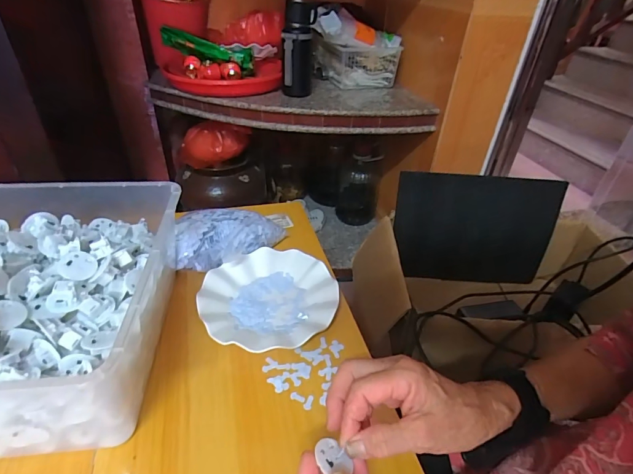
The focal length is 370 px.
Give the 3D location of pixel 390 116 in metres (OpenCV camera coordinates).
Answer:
(0.194, -0.315, 0.974)

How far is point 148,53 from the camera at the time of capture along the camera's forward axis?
1.171 metres

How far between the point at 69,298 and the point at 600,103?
2450 millimetres

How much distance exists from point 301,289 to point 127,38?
0.937m

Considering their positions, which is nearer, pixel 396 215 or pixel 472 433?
pixel 472 433

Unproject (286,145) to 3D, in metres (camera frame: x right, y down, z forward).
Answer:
(-0.112, -0.346, 1.400)

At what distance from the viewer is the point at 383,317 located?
0.605 meters

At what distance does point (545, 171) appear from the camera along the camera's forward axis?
75.04 inches

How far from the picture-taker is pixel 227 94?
3.206ft

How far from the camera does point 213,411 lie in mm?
391

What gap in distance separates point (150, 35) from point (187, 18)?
124mm

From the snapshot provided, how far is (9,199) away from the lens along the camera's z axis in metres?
0.482

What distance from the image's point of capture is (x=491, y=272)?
33.76 inches

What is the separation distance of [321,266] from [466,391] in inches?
11.32

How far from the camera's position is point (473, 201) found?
77.8 cm

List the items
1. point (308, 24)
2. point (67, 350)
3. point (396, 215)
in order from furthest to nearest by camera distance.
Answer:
point (308, 24), point (396, 215), point (67, 350)

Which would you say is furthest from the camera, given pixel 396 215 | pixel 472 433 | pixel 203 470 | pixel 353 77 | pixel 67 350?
pixel 353 77

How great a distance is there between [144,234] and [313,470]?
1.125 ft

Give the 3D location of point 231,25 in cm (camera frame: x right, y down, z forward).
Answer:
(-25.7, -63.9, 112.2)

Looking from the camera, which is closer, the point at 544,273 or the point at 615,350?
the point at 615,350

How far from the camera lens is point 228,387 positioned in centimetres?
41.3

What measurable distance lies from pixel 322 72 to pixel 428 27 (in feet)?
1.088

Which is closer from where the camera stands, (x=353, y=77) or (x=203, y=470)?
(x=203, y=470)
